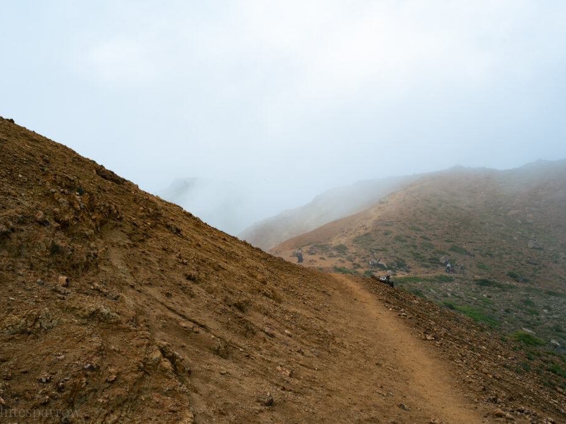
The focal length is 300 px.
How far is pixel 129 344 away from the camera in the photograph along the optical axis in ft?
15.4

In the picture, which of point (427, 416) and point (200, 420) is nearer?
point (200, 420)

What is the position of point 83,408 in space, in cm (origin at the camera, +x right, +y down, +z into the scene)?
(-247, 243, 371)

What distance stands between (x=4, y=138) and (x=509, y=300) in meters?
36.2

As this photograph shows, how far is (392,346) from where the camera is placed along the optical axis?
39.9 feet

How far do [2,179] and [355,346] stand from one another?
1135cm

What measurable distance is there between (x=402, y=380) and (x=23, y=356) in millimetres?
9964

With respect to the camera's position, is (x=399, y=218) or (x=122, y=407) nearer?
(x=122, y=407)

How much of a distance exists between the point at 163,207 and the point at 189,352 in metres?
8.39

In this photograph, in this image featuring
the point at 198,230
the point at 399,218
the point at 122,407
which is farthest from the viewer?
the point at 399,218

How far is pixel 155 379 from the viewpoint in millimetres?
4403

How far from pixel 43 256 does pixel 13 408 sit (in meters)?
2.95

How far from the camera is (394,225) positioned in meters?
47.1

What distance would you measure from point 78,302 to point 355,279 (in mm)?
17710

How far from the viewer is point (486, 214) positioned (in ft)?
171

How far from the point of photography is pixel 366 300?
16928 millimetres

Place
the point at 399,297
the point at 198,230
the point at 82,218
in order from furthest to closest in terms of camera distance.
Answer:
the point at 399,297 → the point at 198,230 → the point at 82,218

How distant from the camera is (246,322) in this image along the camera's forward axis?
8138mm

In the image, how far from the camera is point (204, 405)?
15.2 ft

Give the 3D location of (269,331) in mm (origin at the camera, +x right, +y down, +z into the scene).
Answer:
(-376, 3481, 8688)

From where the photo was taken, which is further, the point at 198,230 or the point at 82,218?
the point at 198,230

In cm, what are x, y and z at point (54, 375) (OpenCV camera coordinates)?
(-290, 209, 381)

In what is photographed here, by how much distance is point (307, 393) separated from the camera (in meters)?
6.68
